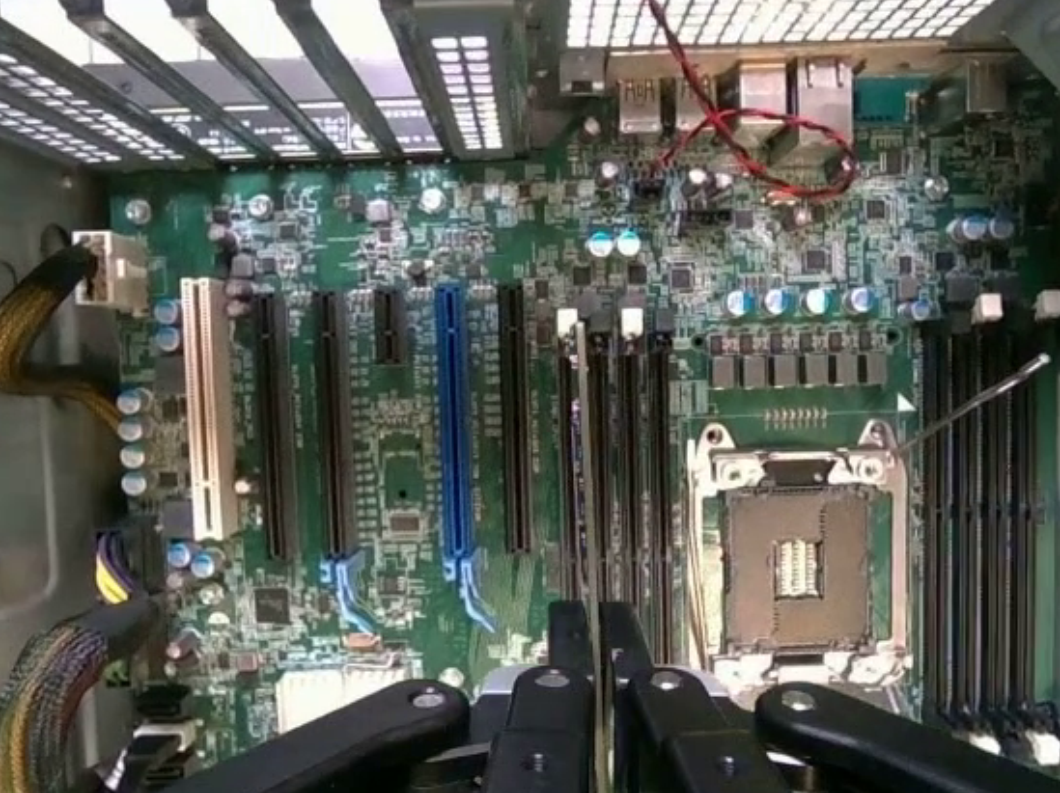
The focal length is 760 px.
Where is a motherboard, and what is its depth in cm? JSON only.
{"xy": [439, 400], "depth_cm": 26.1}
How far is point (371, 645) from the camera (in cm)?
26.4
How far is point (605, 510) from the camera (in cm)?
25.9
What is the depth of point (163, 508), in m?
0.257
